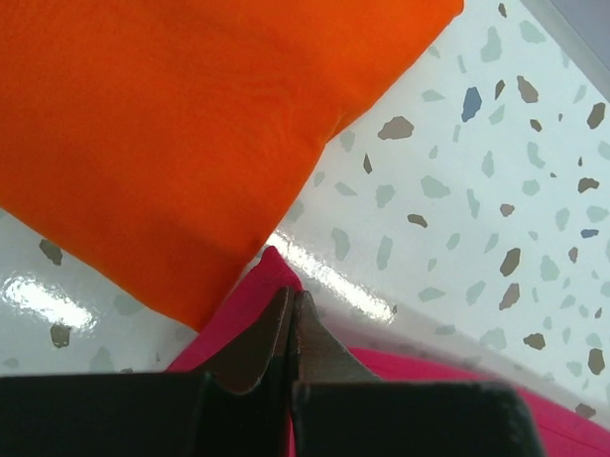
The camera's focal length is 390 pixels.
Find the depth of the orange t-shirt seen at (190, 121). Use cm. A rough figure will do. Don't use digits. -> sixteen centimetres
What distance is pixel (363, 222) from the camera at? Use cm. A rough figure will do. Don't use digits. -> twenty-two centimetres
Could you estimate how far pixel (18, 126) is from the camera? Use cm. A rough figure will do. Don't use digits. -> fifteen centimetres
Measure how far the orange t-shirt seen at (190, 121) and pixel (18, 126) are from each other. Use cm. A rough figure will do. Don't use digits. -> six centimetres
